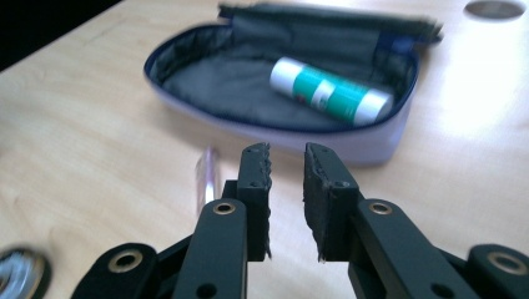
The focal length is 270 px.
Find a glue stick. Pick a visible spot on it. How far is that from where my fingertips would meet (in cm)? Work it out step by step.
Where the fingertips would meet: pixel (285, 165), depth: about 11.2 cm
Glue stick: pixel (334, 91), depth: about 19.5 cm
Forward = object depth - fingertip depth = 19.5 - 11.2 = 8.3 cm
Right of the fingertips: about 4.2 cm
Down from the fingertips: about -4.8 cm
Total distance = sqrt(forward^2 + right^2 + down^2) = sqrt(8.3^2 + 4.2^2 + (-4.8)^2) = 10.5 cm
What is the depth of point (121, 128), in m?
0.259
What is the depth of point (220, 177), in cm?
20.3
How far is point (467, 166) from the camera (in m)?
0.174
